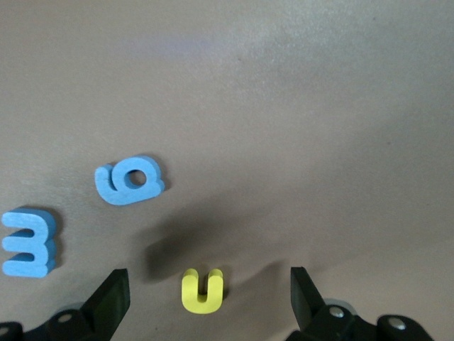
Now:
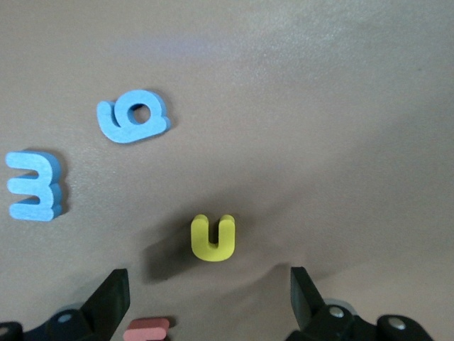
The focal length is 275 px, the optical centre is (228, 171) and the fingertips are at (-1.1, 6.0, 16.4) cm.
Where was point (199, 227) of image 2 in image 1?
[189, 283]
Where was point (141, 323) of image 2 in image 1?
out of view
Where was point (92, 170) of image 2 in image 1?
[87, 226]
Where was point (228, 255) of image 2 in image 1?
[217, 306]
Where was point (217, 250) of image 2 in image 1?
[205, 303]
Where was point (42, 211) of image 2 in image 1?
[36, 267]
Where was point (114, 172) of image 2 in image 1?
[109, 229]
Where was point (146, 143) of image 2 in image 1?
[141, 204]
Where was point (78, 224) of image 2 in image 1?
[71, 277]
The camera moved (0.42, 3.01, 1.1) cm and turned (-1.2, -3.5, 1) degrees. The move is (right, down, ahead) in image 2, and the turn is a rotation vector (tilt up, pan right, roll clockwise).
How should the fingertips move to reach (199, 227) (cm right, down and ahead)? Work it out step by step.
In image 1: (189, 283)
Lens distortion: small
Corrected for the turn = (189, 283) rotated by (1.2, 3.5, -1) degrees = (208, 276)
Shift in y = 276 − 227 = 49 px
Pixels from centre = 276 − 171 = 105 px
Depth = (focal length × move down − pixels from centre × move ahead) ÷ shift = (275 × 3.01 − 105 × 1.1) ÷ 49 = (827.75 − 115.5) ÷ 49 = 712.25 ÷ 49 = 14.5 cm
Right of the camera = (x − centre x) × depth ÷ focal length = (199 − 228) × 14.5 ÷ 275 = -1.5 cm
Down from the camera = (y − centre y) × depth ÷ focal length = (227 − 171) × 14.5 ÷ 275 = 3.0 cm
From the fingertips = (right, down, depth) − fingertips = (-1.5, 3.0, 14.5) − (-1.1, 6.0, 16.4) = (-0.4, -3.0, -1.9) cm
Between the fingers? no
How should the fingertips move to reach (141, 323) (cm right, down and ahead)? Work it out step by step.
In image 1: out of view, so can't triangulate
Depth by eye ≈ 16.1 cm
Right of the camera = (x − centre x) × depth ÷ focal length = (141 − 228) × 16.1 ÷ 275 = -5.1 cm
Down from the camera = (y − centre y) × depth ÷ focal length = (323 − 171) × 16.1 ÷ 275 = 8.9 cm
From the fingertips = (right, down, depth) − fingertips = (-5.1, 8.9, 16.1) − (-1.1, 6.0, 16.4) = (-4.0, 2.9, -0.3) cm
Between the fingers? no
